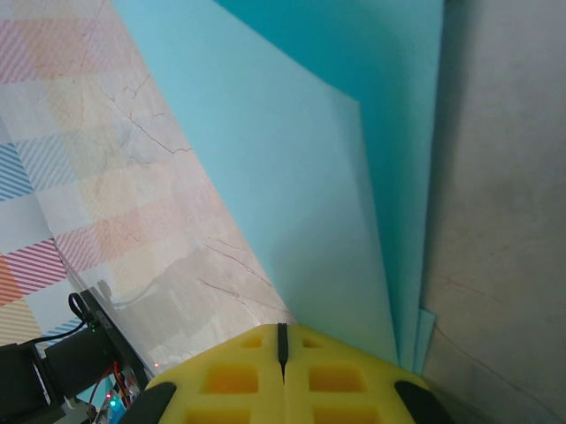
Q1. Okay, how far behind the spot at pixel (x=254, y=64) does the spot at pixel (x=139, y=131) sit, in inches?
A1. Around 2.3 inches deeper.

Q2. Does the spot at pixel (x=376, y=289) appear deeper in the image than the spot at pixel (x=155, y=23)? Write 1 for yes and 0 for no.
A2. 0

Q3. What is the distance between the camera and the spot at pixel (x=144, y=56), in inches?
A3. Around 3.9 inches.

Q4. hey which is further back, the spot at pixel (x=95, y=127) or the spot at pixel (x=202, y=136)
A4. It's the spot at pixel (x=95, y=127).

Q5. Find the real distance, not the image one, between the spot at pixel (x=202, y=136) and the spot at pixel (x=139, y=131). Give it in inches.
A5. They're about 1.8 inches apart.

